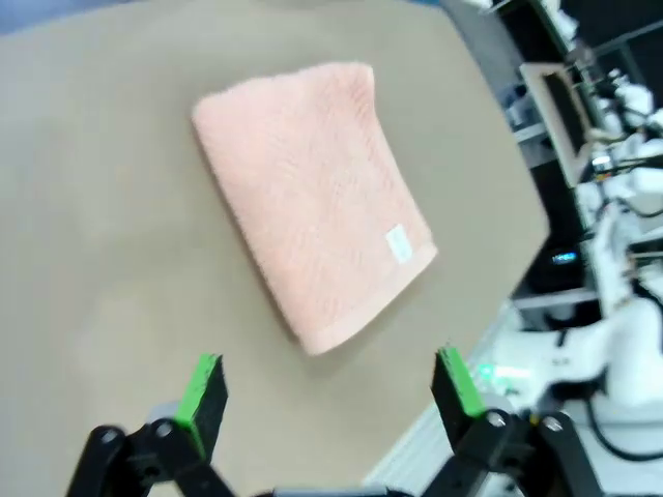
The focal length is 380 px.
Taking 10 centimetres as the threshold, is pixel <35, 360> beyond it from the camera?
yes
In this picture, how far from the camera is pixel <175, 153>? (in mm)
320 millimetres
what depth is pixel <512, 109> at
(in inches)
76.3 inches
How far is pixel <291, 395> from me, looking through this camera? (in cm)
34.6 centimetres
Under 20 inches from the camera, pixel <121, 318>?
yes
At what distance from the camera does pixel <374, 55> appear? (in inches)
20.8 inches
